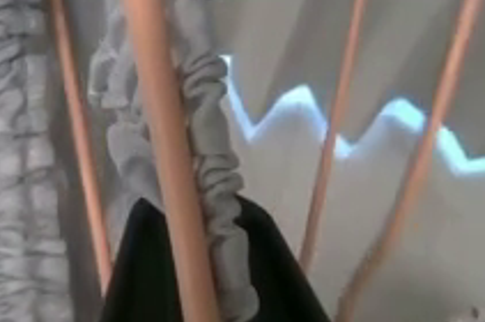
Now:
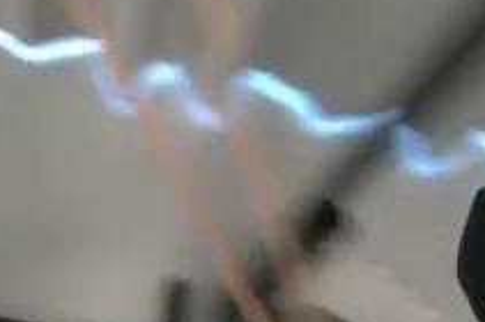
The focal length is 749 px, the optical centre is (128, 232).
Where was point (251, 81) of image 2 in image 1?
[392, 111]
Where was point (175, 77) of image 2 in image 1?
[311, 102]
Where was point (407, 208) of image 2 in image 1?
out of view
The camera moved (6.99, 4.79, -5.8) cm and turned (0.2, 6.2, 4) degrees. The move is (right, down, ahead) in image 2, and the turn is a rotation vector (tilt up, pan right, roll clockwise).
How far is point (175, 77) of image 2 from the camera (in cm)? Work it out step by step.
Same point in image 1: (311, 102)
Lens distortion: small
Corrected for the turn = (311, 102) rotated by (-0.2, -6.2, -4) degrees = (218, 98)
Disparity in x = 218 - 175 = 43 px
Pixels from centre = 218 - 128 = 90 px
Depth = (focal length * move right - pixels from centre * move ahead) / disparity = (749 * 6.99 - 90 * (-5.8)) / 43 = (5235.51 - (-522)) / 43 = 5757.51 / 43 = 133.9 cm
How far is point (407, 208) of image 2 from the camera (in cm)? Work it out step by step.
Same point in image 1: out of view, so can't triangulate
Depth by eye: about 135.5 cm
